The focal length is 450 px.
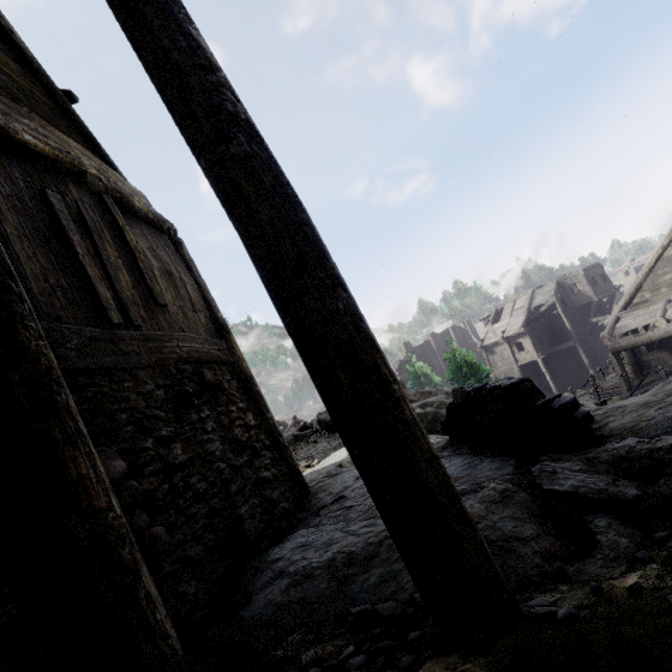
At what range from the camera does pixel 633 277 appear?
219 ft

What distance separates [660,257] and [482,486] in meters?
21.3

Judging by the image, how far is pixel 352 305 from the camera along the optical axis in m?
2.51

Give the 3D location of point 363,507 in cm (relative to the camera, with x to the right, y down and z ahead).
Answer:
(34, 211, 558)

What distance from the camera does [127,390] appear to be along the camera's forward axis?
4.31m

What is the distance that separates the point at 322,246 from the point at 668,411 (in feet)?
13.2

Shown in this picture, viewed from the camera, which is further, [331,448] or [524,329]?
[524,329]

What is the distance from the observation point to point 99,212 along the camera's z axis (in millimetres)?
5552

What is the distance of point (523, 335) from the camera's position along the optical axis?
41001 millimetres

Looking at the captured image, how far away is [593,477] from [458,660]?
1.89 meters

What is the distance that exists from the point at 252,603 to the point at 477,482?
246 cm

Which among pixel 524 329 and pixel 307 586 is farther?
pixel 524 329

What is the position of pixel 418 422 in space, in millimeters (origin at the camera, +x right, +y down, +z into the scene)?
(451, 475, 2480)

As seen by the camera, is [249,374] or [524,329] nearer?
[249,374]

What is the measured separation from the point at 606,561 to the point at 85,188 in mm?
6276

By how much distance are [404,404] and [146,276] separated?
4.45 meters

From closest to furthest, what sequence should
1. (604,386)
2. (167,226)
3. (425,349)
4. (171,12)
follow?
1. (171,12)
2. (167,226)
3. (604,386)
4. (425,349)

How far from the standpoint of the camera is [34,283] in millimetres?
3811

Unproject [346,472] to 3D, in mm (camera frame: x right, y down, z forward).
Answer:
(187, 2451, 8172)

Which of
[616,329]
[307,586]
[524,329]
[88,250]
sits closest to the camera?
[307,586]

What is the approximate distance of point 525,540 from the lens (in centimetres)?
324

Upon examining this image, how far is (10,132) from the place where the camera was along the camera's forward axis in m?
4.44

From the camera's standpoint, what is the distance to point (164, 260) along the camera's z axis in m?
6.76
